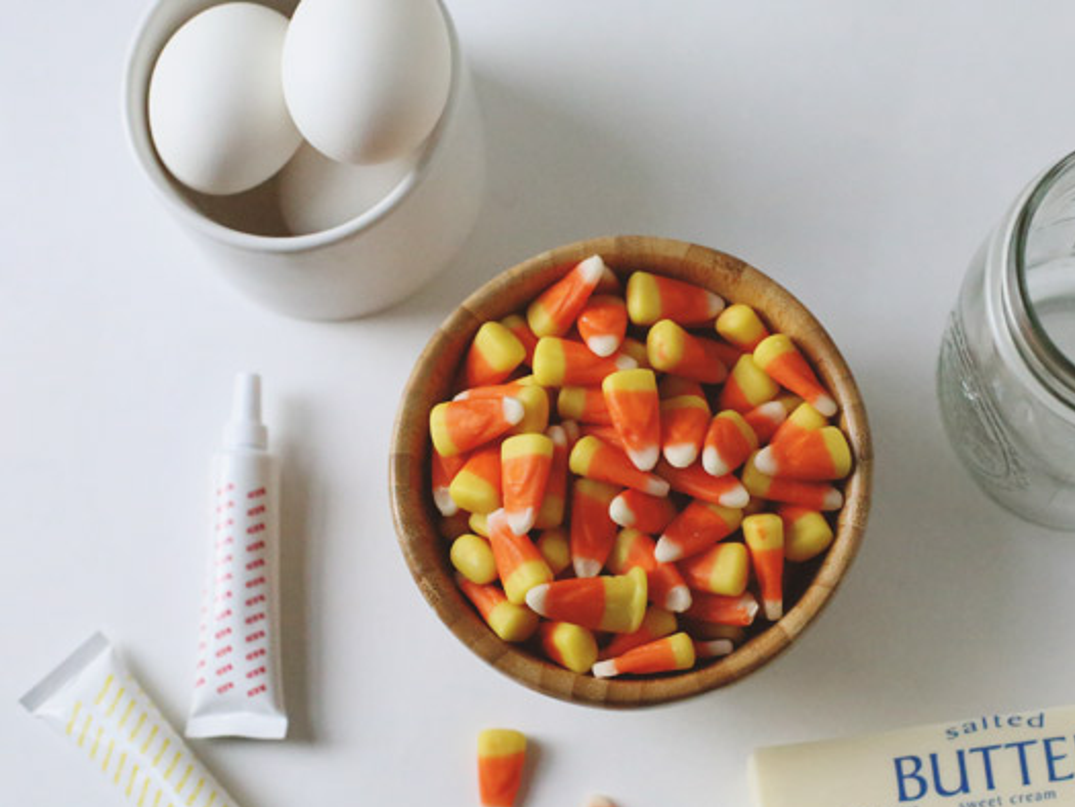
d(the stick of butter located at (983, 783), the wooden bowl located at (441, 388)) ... 175 mm
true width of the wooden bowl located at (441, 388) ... 121 mm
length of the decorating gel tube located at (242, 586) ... 98 mm
